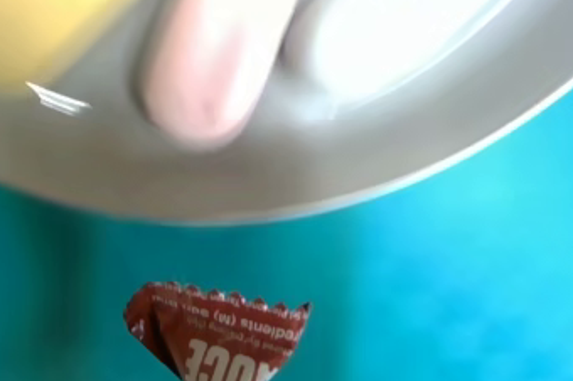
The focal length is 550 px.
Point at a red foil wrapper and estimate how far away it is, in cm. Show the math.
Pixel: (223, 339)
Edge pixels: (141, 290), (267, 380)
Apparent size = sqrt((267 - 141)^2 + (380 - 290)^2) = 155 px
Real size: about 2.3 cm
Depth = focal length * real size / apparent size = 550 * 2.3 / 155 = 8.2 cm
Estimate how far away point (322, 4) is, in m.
0.11
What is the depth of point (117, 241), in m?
0.14
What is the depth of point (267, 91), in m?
0.11
